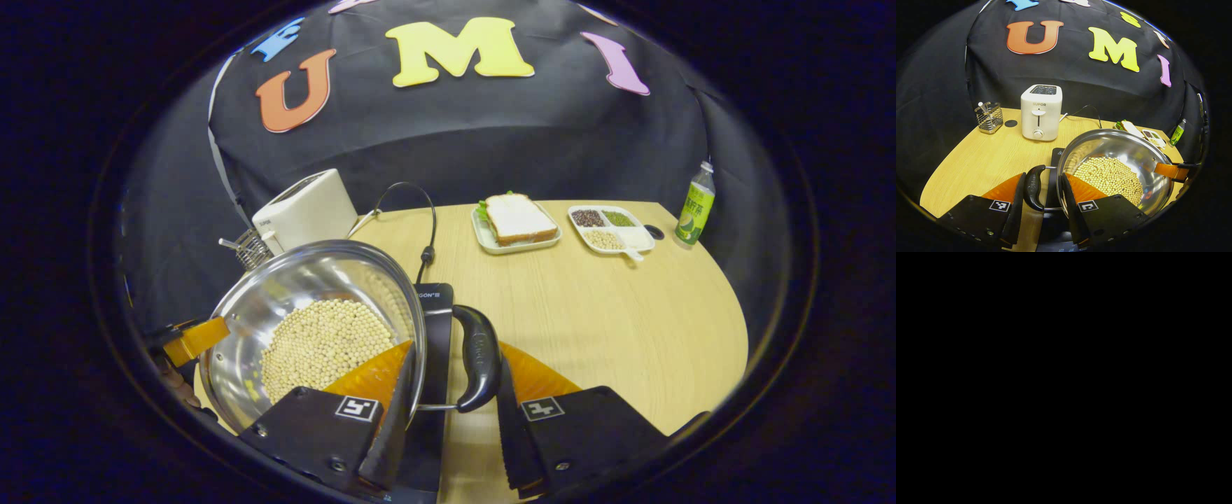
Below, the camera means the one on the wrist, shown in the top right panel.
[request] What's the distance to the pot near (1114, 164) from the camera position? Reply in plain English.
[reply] That's 227 millimeters.
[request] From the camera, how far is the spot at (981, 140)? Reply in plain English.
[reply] The depth is 288 millimeters.
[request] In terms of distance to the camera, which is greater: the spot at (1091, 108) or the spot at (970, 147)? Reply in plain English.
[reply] The farther one is the spot at (1091, 108).
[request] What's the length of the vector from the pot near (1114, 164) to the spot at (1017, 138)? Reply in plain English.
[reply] Somewhere around 296 millimeters.
